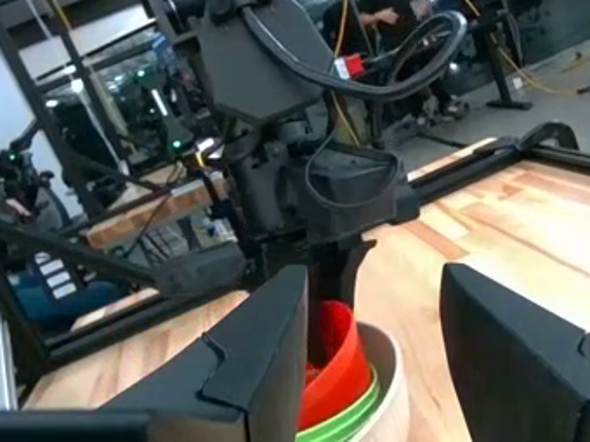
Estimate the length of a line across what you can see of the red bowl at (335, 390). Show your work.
True span ≈ 6.2 cm
Edges: (331, 416), (353, 312)
Span in the image = sqrt((353 - 331)^2 + (416 - 312)^2) = 106 px
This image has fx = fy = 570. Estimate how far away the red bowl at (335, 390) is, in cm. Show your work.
Depth = focal length * true span / span in the image = 570 * 6.2 / 106 = 33.3 cm
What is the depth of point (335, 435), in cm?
30.3
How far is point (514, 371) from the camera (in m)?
0.075
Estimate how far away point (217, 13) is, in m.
0.283
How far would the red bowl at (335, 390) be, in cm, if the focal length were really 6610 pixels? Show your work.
Depth = focal length * true span / span in the image = 6610 * 6.2 / 106 = 386.6 cm
